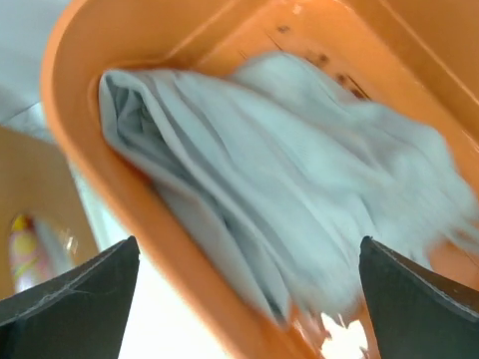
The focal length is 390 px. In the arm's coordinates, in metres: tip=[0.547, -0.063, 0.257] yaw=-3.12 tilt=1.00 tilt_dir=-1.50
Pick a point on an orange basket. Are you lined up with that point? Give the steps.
Orange basket: at (459, 39)
Spot straight below the gripper: (264, 247)
Offset right in the picture ~ 0.153 m
Offset up in the picture ~ 0.158 m
Picture right, in the arm's axes = (cos(yaw), sin(yaw)) = (cos(-3.12), sin(-3.12)) = (-1.000, -0.022)
Picture up, in the arm's axes = (-sin(yaw), cos(yaw)) = (0.022, -1.000)
Move = offset right * picture right + offset up * picture up = 0.153 * (-1.000, -0.022) + 0.158 * (0.022, -1.000) = (-0.150, -0.161) m
Goal = tip + move = (0.547, -0.063) + (-0.150, -0.161) = (0.397, -0.224) m
Length of the move = sqrt((-0.150)**2 + (-0.161)**2) = 0.220 m
Lined up (within 0.02 m)? 0.220 >= 0.02, so no
